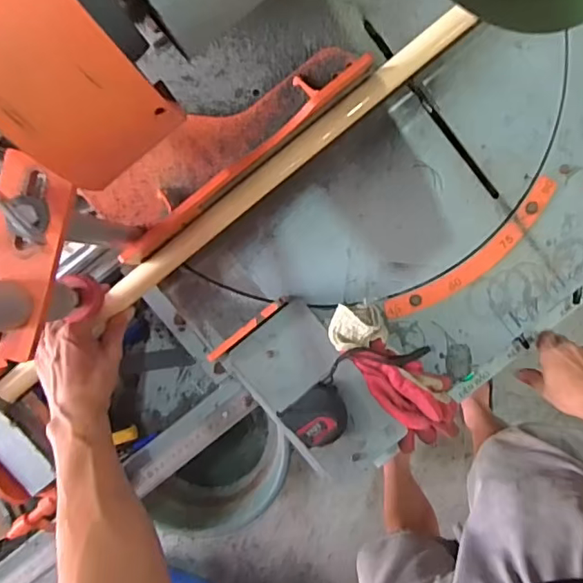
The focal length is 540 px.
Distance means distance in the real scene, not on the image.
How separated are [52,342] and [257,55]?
38.7 centimetres

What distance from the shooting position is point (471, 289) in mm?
630

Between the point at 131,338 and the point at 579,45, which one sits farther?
the point at 131,338

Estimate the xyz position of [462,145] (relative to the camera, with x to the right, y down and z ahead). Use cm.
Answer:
(20.2, -17.1, 62.8)

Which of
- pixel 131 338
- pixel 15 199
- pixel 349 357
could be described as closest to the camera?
pixel 15 199

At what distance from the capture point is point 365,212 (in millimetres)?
637

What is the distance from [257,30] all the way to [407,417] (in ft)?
1.550

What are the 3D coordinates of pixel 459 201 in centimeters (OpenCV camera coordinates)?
(19.9, -10.6, 62.9)

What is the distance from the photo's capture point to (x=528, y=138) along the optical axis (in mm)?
624

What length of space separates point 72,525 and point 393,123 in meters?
0.516

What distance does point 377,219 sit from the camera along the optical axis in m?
0.637

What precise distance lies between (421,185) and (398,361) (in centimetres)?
20.9

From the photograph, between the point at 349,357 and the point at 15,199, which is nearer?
the point at 15,199

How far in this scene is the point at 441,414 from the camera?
0.596 m

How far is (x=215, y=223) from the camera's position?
64.0 cm

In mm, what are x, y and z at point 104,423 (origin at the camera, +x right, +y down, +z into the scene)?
(-188, 134, 569)

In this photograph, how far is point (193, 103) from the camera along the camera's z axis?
639 mm

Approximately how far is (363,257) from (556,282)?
234 mm

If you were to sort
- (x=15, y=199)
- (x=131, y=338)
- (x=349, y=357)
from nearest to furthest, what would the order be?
(x=15, y=199) → (x=349, y=357) → (x=131, y=338)

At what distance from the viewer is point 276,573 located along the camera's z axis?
1424 mm

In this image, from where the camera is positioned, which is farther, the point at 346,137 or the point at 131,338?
the point at 131,338

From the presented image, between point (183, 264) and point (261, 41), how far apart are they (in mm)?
269

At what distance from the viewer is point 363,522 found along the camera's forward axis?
1.391 metres
